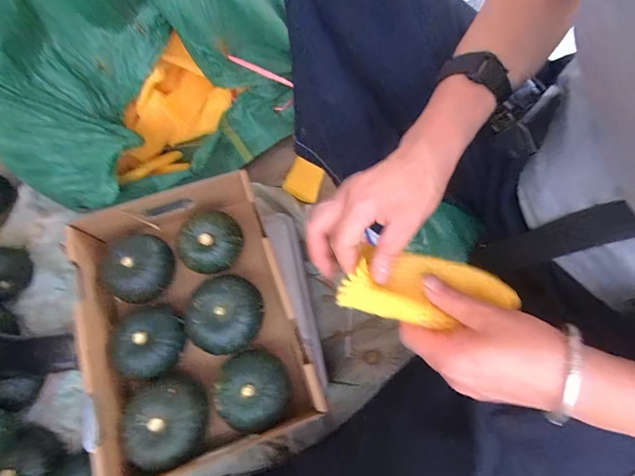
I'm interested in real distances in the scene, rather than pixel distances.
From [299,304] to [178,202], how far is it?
0.797 ft

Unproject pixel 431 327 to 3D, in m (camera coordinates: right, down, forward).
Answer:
(0.089, 0.070, 0.268)

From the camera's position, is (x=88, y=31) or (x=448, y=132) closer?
(x=448, y=132)

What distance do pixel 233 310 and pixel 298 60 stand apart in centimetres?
36.8

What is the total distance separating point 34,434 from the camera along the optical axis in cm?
48.6

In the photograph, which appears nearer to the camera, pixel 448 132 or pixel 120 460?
pixel 448 132

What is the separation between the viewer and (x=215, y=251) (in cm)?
47.3

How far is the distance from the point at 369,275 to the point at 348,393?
0.316m

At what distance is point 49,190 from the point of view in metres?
0.536

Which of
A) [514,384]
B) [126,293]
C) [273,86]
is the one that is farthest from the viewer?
[273,86]

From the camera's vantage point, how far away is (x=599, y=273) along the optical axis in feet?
0.945

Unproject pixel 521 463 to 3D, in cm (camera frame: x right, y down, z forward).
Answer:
(16.1, 17.9, 27.1)

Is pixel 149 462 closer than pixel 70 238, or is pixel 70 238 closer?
pixel 149 462

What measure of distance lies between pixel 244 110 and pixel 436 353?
57.1cm

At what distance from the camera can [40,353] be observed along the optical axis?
0.508 m

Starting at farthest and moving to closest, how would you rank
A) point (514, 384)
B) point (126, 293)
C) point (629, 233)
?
point (126, 293) → point (629, 233) → point (514, 384)

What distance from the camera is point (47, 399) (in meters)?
0.516

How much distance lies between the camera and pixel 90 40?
565 millimetres

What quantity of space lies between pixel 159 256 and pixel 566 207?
47.5cm

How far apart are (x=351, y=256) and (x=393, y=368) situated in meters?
0.332

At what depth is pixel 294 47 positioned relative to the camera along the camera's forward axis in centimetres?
49.2

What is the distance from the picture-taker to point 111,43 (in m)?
0.582

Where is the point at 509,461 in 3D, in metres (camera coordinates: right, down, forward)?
(0.152, 0.178, 0.272)
